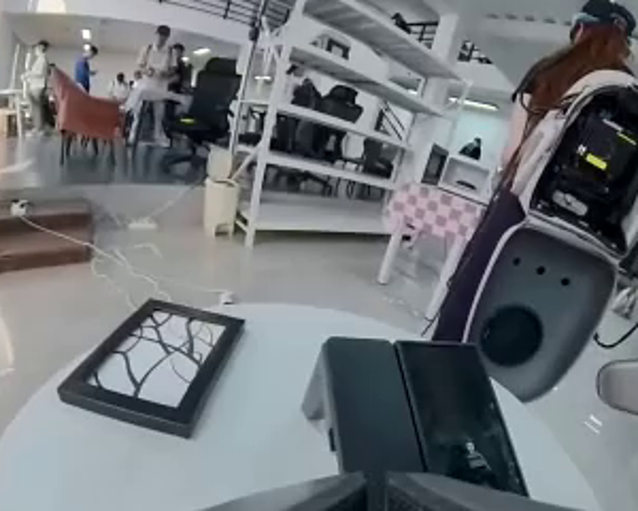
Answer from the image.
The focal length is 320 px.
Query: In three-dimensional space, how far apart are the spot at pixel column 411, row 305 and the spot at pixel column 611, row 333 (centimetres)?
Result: About 242.5 cm.
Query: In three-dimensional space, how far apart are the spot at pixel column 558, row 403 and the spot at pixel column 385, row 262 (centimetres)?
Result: About 142.1 cm.
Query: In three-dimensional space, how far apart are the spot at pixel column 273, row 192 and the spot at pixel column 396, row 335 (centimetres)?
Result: About 291.3 cm.
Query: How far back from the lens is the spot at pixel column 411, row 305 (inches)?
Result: About 82.1 in.
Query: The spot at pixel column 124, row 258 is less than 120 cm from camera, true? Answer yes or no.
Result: No.
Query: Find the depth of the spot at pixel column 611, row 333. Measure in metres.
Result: About 2.421 m.
